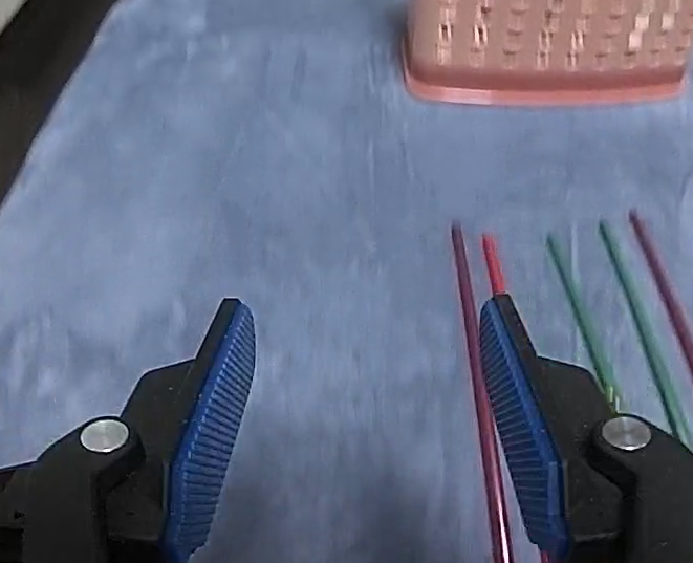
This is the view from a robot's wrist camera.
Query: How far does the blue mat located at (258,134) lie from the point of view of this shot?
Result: 35.7 centimetres
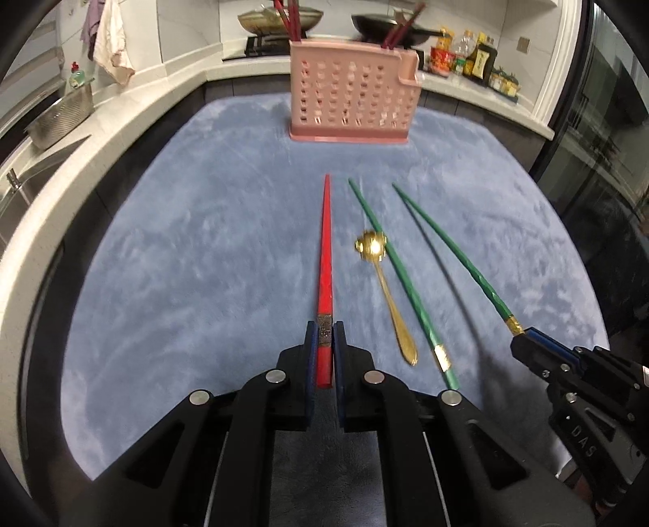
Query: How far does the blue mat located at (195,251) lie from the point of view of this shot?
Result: 21.1 centimetres
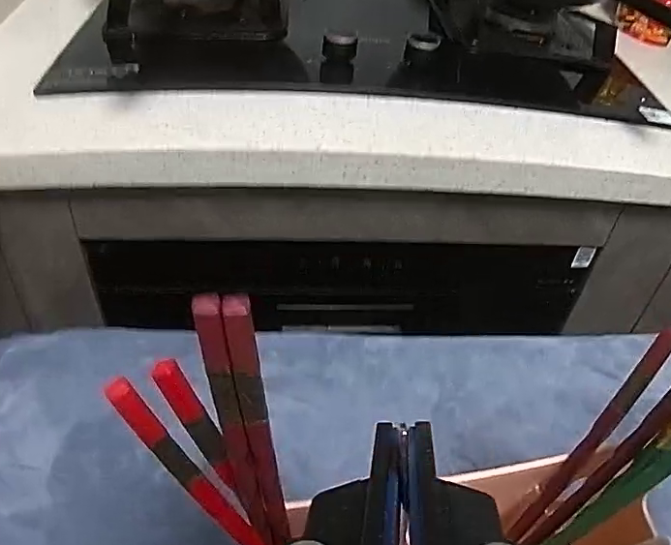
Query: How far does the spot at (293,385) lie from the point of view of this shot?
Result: 41.3 centimetres
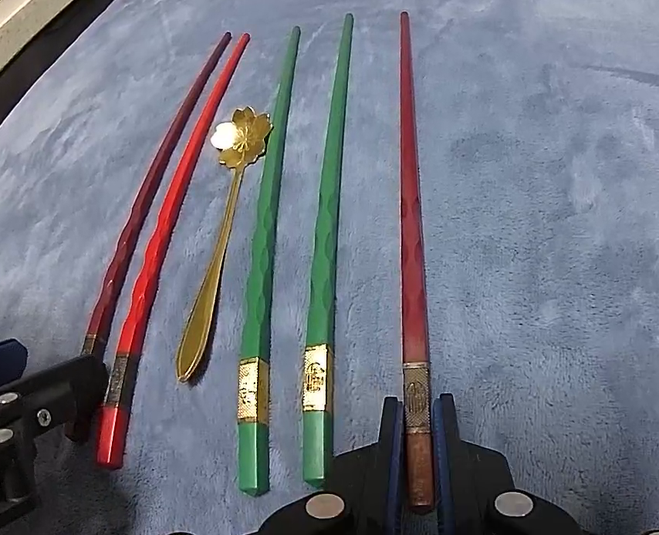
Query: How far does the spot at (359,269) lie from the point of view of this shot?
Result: 15.6 centimetres
